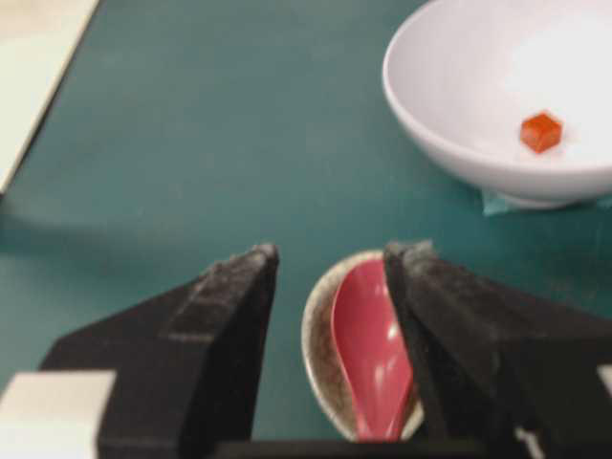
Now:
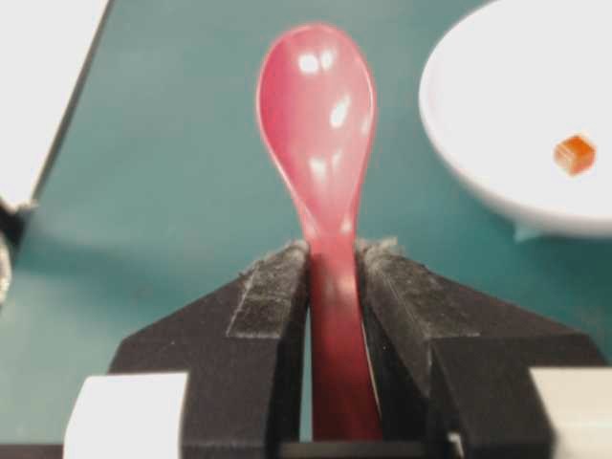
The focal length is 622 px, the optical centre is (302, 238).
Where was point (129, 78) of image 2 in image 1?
[109, 74]
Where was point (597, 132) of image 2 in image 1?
[565, 110]
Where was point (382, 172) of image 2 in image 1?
[354, 154]
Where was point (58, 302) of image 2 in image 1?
[24, 280]
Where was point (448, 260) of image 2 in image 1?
[417, 233]
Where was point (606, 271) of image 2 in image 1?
[575, 240]
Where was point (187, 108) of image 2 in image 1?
[165, 100]
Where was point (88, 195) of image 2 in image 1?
[61, 180]
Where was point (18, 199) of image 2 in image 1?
out of view
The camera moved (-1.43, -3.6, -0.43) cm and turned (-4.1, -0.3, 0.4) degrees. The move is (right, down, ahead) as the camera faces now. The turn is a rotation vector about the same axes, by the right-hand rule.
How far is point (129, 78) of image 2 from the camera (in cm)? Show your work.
Same point in image 1: (109, 74)
Lens distortion: small
With the camera's turn undone = (109, 74) rotated by (4.1, 0.3, -0.4) degrees = (107, 27)
Disparity in y = 27 - 78 = -51 px
Pixels from centre = 27 - 238 = -211 px
Depth = (focal length × move down - pixels from centre × move ahead) / disparity = (622 × (-3.6) - (-211) × (-0.43)) / (-51) = (-2239.2 - 90.73) / (-51) = -2329.93 / (-51) = 45.7 cm
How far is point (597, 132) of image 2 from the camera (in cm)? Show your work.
Same point in image 1: (565, 110)
Lens distortion: small
With the camera's turn undone = (565, 110) rotated by (4.1, 0.3, -0.4) degrees = (572, 61)
Disparity in y = 61 - 132 = -71 px
Pixels from centre = 61 - 238 = -177 px
Depth = (focal length × move down - pixels from centre × move ahead) / disparity = (622 × (-3.6) - (-177) × (-0.43)) / (-71) = (-2239.2 - 76.11) / (-71) = -2315.31 / (-71) = 32.6 cm
